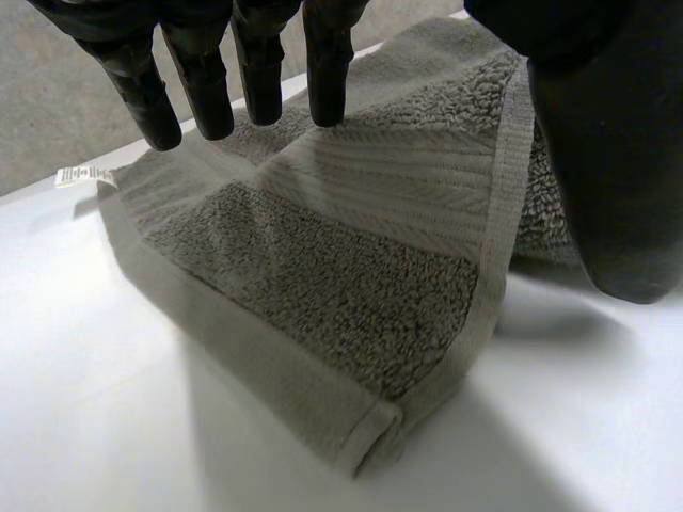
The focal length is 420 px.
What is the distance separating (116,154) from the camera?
1.894 ft

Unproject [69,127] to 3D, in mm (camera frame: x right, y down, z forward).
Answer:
(-372, -180, 566)

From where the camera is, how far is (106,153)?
59.4 centimetres

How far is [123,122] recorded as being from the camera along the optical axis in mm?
588

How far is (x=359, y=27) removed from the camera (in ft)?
2.15

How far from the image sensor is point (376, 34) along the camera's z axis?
671 millimetres

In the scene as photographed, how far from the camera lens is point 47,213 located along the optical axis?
1.396 feet

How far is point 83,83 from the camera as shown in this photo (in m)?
0.55

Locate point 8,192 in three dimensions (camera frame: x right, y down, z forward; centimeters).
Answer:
(-45.9, -9.2, 57.0)

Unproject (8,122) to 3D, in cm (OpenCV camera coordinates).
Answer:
(-43.4, -17.9, 53.9)

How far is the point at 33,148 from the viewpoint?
56.1 centimetres

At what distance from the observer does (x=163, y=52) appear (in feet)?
1.87
